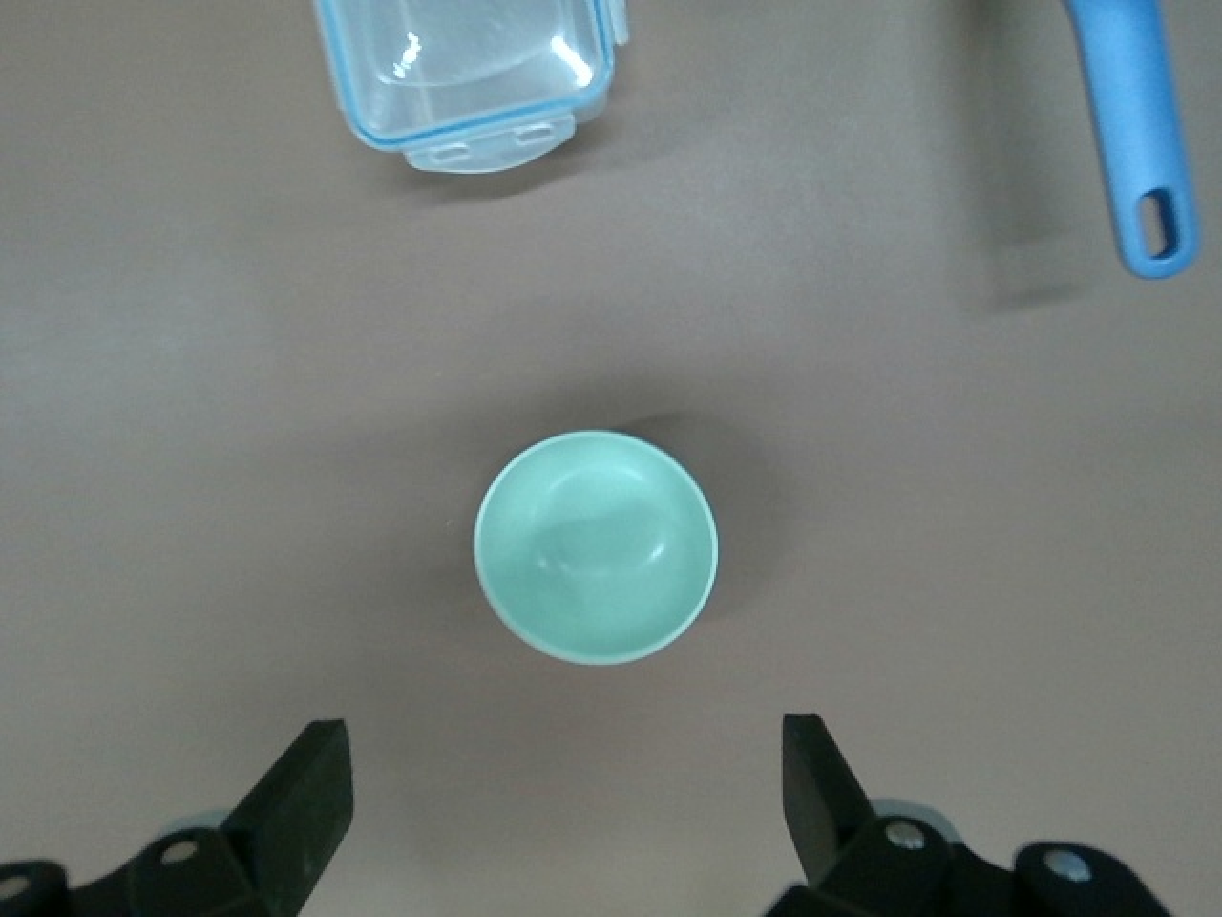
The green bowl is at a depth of 45.1 cm.
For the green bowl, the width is 13.7 cm.
